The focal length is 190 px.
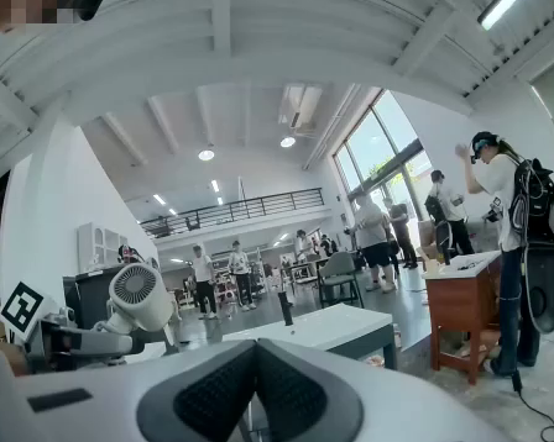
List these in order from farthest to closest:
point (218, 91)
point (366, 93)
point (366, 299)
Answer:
point (218, 91) → point (366, 93) → point (366, 299)

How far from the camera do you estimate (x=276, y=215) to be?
6.813m

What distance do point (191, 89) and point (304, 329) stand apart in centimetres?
654.1

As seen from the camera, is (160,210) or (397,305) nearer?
(397,305)

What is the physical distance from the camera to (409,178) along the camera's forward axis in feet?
13.878

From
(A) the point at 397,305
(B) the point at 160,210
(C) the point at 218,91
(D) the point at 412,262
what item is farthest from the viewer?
(B) the point at 160,210

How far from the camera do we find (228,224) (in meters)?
6.484

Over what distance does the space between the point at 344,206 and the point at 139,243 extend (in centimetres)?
628.8

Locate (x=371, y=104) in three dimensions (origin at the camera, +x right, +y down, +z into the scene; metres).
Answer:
(2.644, -3.308, 4.675)

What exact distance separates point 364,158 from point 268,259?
15.660 feet

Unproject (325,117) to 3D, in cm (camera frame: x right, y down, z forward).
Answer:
(162.6, -342.7, 588.3)

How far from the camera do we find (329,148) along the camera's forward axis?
21.805 ft

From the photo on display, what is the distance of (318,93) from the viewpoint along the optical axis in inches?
191.75

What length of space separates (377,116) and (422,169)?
1.914 metres

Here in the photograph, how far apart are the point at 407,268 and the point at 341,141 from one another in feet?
14.993

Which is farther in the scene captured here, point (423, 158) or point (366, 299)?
point (423, 158)

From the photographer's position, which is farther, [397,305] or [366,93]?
[366,93]

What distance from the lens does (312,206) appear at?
23.616 feet

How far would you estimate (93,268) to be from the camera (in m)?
0.972

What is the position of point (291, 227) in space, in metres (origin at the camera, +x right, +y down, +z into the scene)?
(0.553, 0.256, 7.244)

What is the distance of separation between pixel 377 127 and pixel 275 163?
13.740 ft

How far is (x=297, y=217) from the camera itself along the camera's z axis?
6959 mm

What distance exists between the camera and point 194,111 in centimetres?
560.9
